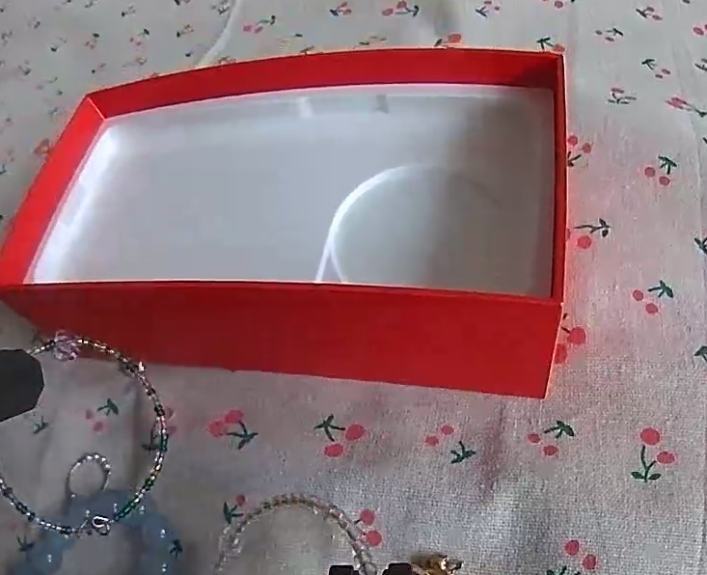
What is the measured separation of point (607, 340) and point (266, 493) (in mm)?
115

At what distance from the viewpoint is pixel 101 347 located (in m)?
0.201

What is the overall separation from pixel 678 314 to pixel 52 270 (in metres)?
0.212

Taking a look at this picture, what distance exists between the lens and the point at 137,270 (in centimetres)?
18.7

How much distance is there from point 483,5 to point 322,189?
0.510ft

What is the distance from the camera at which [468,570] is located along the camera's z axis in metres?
0.143

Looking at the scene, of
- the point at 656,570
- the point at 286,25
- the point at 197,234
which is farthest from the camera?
the point at 286,25

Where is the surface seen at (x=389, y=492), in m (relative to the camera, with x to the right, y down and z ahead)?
(0.010, 0.057, 0.159)

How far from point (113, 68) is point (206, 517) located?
28.2 cm

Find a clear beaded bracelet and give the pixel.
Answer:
(293, 513)

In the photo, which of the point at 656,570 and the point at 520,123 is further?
the point at 520,123

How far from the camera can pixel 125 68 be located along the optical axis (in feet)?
1.053

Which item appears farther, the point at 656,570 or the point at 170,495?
the point at 170,495

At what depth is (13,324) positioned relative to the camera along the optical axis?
0.232 meters

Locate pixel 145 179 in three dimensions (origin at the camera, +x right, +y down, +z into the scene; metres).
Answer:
(-0.075, -0.042, 0.207)

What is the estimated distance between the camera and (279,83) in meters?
0.202

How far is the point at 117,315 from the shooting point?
0.174 metres

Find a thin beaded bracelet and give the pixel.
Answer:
(79, 427)

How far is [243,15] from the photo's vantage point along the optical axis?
31.6 cm
